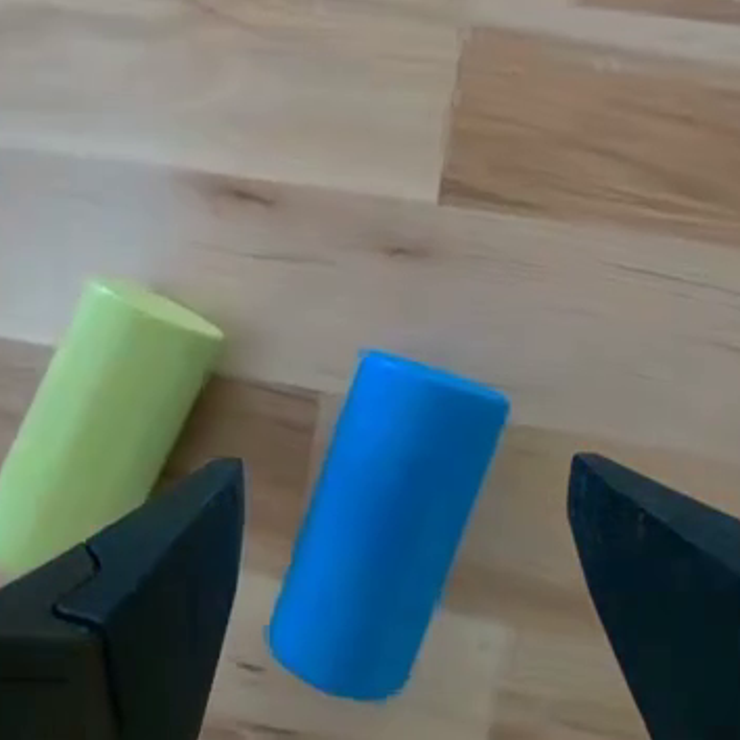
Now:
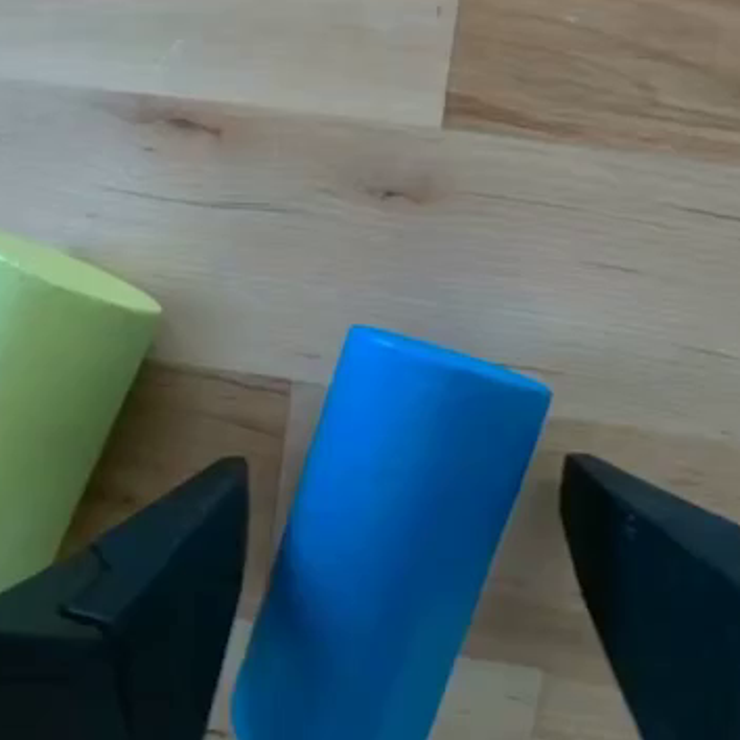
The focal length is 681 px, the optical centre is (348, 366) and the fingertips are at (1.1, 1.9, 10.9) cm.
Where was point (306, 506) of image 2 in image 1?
[326, 489]
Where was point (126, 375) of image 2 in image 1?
[196, 385]
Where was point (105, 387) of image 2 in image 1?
[181, 394]
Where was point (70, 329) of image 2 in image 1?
[158, 350]
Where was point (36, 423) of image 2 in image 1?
[133, 418]
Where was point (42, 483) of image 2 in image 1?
[134, 464]
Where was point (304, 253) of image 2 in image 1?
[332, 295]
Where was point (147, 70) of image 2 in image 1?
[218, 155]
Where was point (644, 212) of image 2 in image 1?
[590, 268]
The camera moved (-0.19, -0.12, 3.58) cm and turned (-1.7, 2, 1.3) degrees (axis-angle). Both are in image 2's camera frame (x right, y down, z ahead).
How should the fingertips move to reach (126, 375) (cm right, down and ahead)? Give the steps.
Same point in image 1: (196, 385)
Lens distortion: small
With the camera's turn undone = (196, 385) rotated by (1.7, -2, -1.3) degrees = (171, 369)
Shift in x = 171 - 126 = 45 px
Pixels from centre = 171 - 348 = -177 px
Depth = (focal length * move right - pixels from centre * move ahead) / shift = (681 * (-0.19) - (-177) * 3.58) / 45 = (-129.39 - (-633.66)) / 45 = 504.27 / 45 = 11.2 cm
Right of the camera = (x - centre x) * depth / focal length = (126 - 348) * 11.2 / 681 = -3.7 cm
Down from the camera = (y - centre y) * depth / focal length = (375 - 366) * 11.2 / 681 = 0.1 cm
Offset = (right, down, depth) - fingertips = (-3.7, 0.1, 11.2) - (1.1, 1.9, 10.9) = (-4.8, -1.8, 0.3) cm
Is that point where the fingertips would close? maybe
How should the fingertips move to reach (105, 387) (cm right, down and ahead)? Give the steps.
Same point in image 1: (181, 394)
Lens distortion: small
With the camera's turn undone = (181, 394) rotated by (1.7, -2, -1.3) degrees = (156, 378)
Shift in x = 156 - 105 = 51 px
Pixels from centre = 156 - 348 = -192 px
Depth = (focal length * move right - pixels from centre * move ahead) / shift = (681 * (-0.19) - (-192) * 3.58) / 51 = (-129.39 - (-687.36)) / 51 = 557.97 / 51 = 10.9 cm
Right of the camera = (x - centre x) * depth / focal length = (105 - 348) * 10.9 / 681 = -3.9 cm
Down from the camera = (y - centre y) * depth / focal length = (387 - 366) * 10.9 / 681 = 0.3 cm
Offset = (right, down, depth) - fingertips = (-3.9, 0.3, 10.9) - (1.1, 1.9, 10.9) = (-5.0, -1.6, 0.0) cm
Is that point where the fingertips would close? maybe
